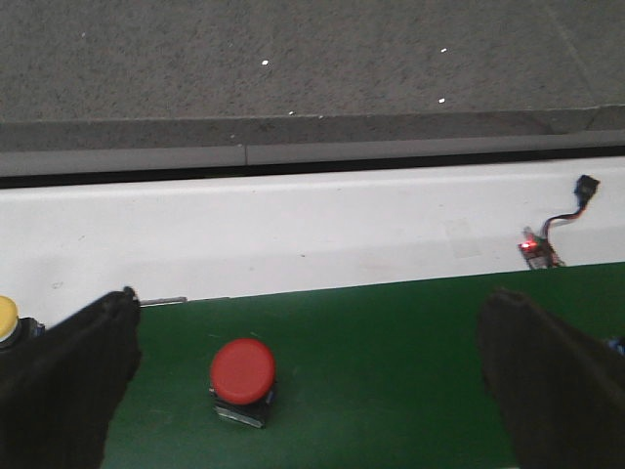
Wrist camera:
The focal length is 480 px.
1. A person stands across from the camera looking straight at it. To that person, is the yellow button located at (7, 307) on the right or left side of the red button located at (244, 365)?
right
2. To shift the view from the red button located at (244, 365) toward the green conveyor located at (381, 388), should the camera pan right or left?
right
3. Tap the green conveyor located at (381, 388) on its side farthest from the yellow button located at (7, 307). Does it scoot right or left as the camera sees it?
left
